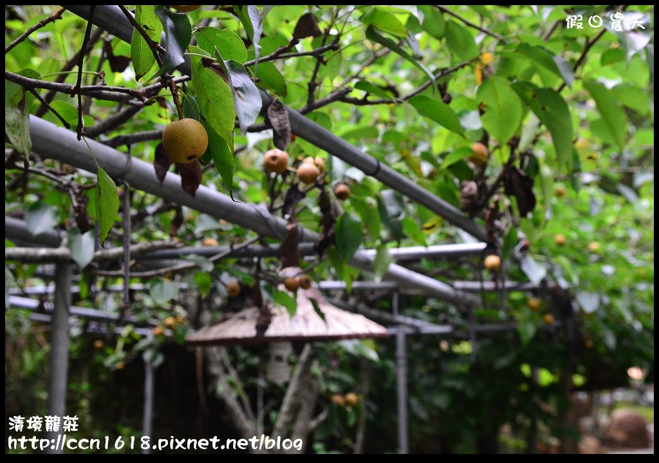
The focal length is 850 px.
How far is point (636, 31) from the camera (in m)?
1.225
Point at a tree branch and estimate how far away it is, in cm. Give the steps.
Position in the image: (410, 94)
Edges: (343, 102), (473, 60)
Span in pixels = sqrt((473 - 343)^2 + (102 - 60)^2) = 137 px
True span ≈ 18.5 cm
Depth = focal length * true span / span in pixels = 850 * 18.5 / 137 = 114.8 cm
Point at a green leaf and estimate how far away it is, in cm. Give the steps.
Position in the image: (213, 98)
Edges: (192, 46), (232, 150)
Span in pixels = sqrt((232 - 192)^2 + (150 - 46)^2) = 111 px
True span ≈ 10.7 cm
Depth = focal length * true span / span in pixels = 850 * 10.7 / 111 = 81.9 cm
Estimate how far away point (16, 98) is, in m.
0.896
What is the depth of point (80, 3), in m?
0.846
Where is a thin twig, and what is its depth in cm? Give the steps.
Position in the image: (177, 265)
Edges: (94, 273), (259, 238)
Span in pixels = sqrt((259 - 94)^2 + (273 - 238)^2) = 169 px
True span ≈ 30.5 cm
Depth = focal length * true span / span in pixels = 850 * 30.5 / 169 = 153.4 cm
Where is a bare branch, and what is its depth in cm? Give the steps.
Position in the image: (33, 29)
Edges: (4, 49), (64, 8)
Span in pixels = sqrt((64 - 4)^2 + (49 - 8)^2) = 73 px
True span ≈ 7.5 cm
Depth = focal length * true span / span in pixels = 850 * 7.5 / 73 = 87.3 cm
